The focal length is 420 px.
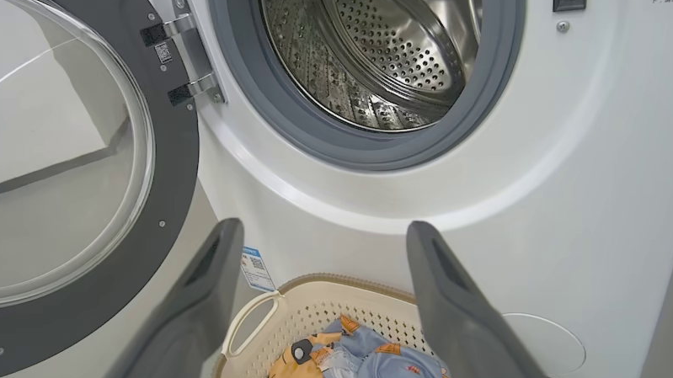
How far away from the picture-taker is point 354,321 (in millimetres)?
567

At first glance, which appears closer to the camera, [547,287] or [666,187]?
[666,187]

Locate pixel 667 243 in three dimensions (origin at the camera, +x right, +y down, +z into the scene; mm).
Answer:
(265, 44, 344)

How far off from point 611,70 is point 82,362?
84.4cm

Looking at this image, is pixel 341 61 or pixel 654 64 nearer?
pixel 654 64

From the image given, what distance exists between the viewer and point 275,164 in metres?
0.543

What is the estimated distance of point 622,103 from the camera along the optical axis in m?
0.299

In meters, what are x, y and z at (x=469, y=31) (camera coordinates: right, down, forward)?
(0.205, -0.243, 0.636)

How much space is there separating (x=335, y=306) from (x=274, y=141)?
243 millimetres

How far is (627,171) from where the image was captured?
0.325 m

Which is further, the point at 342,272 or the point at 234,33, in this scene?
the point at 342,272

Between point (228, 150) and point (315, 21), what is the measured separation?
12.15 inches

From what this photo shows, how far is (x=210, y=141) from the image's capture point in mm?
557

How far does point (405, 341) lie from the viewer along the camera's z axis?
1.764 ft

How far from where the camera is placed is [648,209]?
0.335 m

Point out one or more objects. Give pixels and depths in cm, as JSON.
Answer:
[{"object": "basket", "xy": [312, 300], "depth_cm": 58.1}]

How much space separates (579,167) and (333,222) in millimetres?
281

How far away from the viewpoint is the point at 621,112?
0.304 metres
